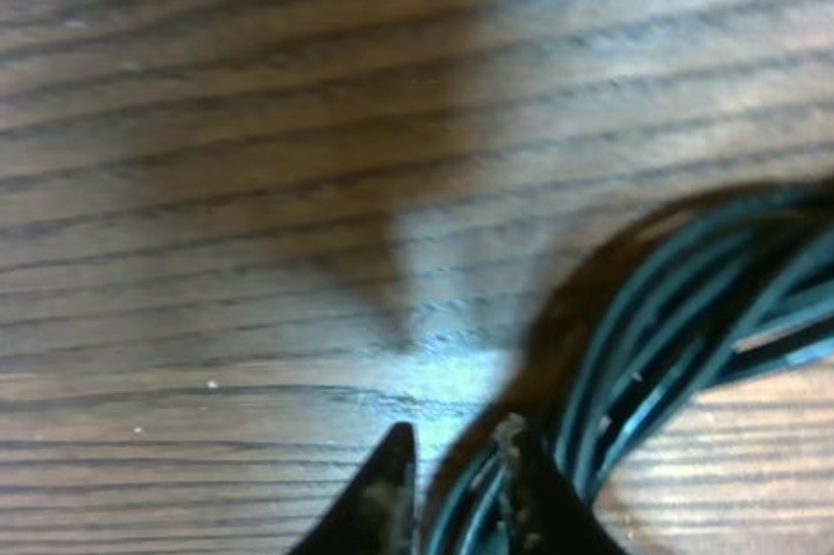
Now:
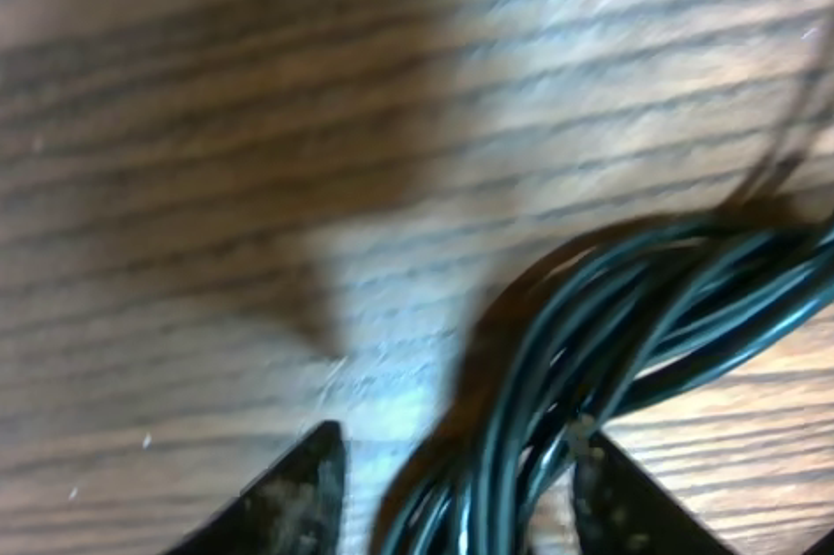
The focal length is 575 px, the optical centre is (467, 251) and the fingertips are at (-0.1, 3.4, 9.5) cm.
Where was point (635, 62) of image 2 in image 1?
[761, 12]
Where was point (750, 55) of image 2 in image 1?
out of view
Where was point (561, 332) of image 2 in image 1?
[652, 300]
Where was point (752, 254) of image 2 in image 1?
out of view
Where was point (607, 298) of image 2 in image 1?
[705, 267]
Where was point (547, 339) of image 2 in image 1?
[637, 307]
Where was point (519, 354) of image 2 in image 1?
[602, 319]
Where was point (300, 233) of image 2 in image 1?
[390, 178]
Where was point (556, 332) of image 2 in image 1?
[646, 300]
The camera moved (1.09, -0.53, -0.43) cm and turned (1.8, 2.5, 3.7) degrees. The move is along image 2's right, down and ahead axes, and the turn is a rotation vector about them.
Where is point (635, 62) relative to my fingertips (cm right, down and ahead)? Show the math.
Match in image 1: (761, 12)
Lens distortion: small
Corrected for the turn = (761, 12) rotated by (-1.8, -2.5, -3.7) degrees = (712, 21)
Parallax in x = 712 − 635 = 77 px
Pixels from centre = 712 − 467 = 245 px
Depth = (focal length × move right − pixels from centre × move ahead) ÷ parallax = (575 × 1.09 − 245 × (-0.43)) ÷ 77 = (626.75 − (-105.35)) ÷ 77 = 732.1 ÷ 77 = 9.5 cm
Right of the camera = (x − centre x) × depth ÷ focal length = (635 − 467) × 9.5 ÷ 575 = 2.8 cm
Down from the camera = (y − centre y) × depth ÷ focal length = (62 − 251) × 9.5 ÷ 575 = -3.1 cm
From the fingertips = (right, down, depth) − fingertips = (2.8, -3.1, 9.5) − (-0.1, 3.4, 9.5) = (2.9, -6.5, 0.0) cm
Between the fingers? no
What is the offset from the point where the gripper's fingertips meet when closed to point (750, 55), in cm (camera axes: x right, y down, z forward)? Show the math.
Match in image 1: out of view, so can't triangulate
Depth by eye ≈ 9.6 cm
Right of the camera = (x − centre x) × depth ÷ focal length = (750 − 467) × 9.6 ÷ 575 = 4.7 cm
Down from the camera = (y − centre y) × depth ÷ focal length = (55 − 251) × 9.6 ÷ 575 = -3.3 cm
From the fingertips = (right, down, depth) − fingertips = (4.7, -3.3, 9.6) − (-0.1, 3.4, 9.5) = (4.8, -6.7, 0.1) cm
Between the fingers? no
